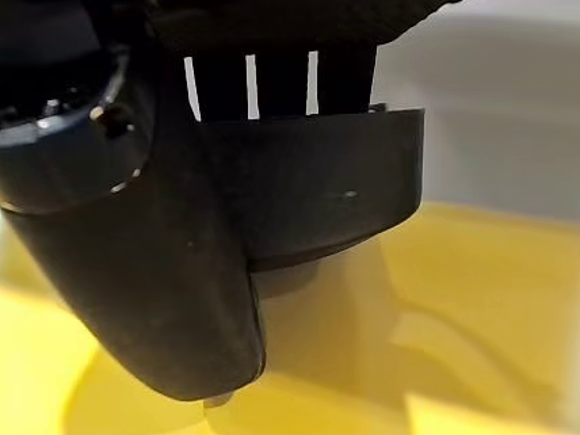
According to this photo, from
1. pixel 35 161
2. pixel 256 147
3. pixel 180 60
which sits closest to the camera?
pixel 35 161

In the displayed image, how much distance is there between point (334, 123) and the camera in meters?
0.099

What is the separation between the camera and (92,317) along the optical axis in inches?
2.40

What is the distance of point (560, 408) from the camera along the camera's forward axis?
106mm

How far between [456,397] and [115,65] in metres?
0.097

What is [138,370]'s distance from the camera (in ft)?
0.231

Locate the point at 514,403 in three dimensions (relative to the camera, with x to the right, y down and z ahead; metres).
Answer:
(0.051, 0.043, 0.101)

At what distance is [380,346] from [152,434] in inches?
2.46

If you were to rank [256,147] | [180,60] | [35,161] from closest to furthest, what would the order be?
[35,161]
[180,60]
[256,147]

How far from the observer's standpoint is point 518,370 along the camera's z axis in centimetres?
11.1

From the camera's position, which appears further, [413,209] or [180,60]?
[413,209]

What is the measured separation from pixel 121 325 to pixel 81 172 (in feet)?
0.086

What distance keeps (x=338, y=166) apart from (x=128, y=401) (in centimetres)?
7.3

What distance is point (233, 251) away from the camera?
0.073 m

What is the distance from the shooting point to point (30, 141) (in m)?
0.043

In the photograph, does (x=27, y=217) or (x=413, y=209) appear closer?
(x=27, y=217)

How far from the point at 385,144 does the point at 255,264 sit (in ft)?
0.144

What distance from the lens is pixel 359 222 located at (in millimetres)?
104

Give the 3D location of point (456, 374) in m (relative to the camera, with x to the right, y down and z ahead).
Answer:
(0.040, 0.038, 0.105)

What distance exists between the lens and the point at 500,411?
99mm

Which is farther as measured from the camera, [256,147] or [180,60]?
[256,147]

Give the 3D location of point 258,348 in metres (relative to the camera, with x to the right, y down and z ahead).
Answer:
(-0.007, 0.026, 0.083)

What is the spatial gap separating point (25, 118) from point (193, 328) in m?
0.039
